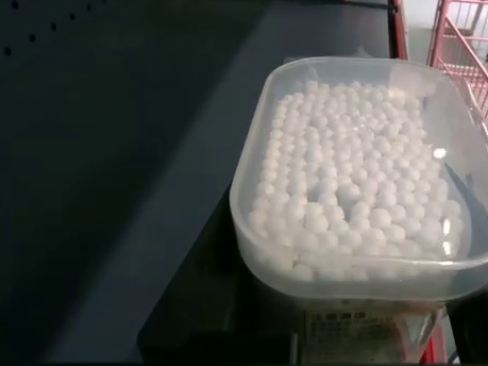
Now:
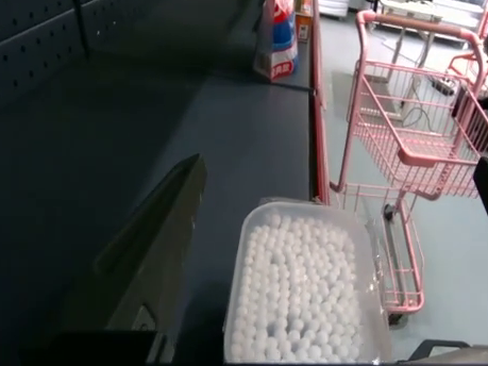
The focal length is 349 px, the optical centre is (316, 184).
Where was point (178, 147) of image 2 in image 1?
[243, 58]
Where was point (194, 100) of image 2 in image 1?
[260, 18]
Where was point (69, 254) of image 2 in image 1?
[131, 153]
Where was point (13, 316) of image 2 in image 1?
[76, 205]
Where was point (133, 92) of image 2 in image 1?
[199, 13]
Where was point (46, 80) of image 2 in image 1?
[117, 7]
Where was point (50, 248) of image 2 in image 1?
[113, 147]
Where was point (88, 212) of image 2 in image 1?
[152, 116]
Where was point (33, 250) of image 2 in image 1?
[98, 148]
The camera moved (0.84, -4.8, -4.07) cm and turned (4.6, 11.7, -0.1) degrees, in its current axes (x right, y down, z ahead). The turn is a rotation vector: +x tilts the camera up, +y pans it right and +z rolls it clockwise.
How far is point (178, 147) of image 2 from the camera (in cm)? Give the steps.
In image 1: (243, 58)
Lens distortion: small
Without the rotation = (243, 58) rotated by (-4.6, -11.7, 0.1) degrees = (167, 82)
Disparity in y = 82 - 147 = -65 px
Pixels from centre = 82 - 184 = -102 px
Depth = (focal length * move down - pixels from centre * move ahead) / disparity = (349 * (-4.8) - (-102) * (-4.07)) / (-65) = (-1675.2 - 415.14) / (-65) = -2090.34 / (-65) = 32.2 cm
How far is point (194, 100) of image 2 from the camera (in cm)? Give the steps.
In image 1: (260, 18)
Lens distortion: small
Without the rotation = (260, 18) rotated by (-4.6, -11.7, 0.1) degrees = (187, 43)
Disparity in y = 43 - 100 = -57 px
Pixels from centre = 43 - 184 = -141 px
Depth = (focal length * move down - pixels from centre * move ahead) / disparity = (349 * (-4.8) - (-141) * (-4.07)) / (-57) = (-1675.2 - 573.87) / (-57) = -2249.07 / (-57) = 39.5 cm
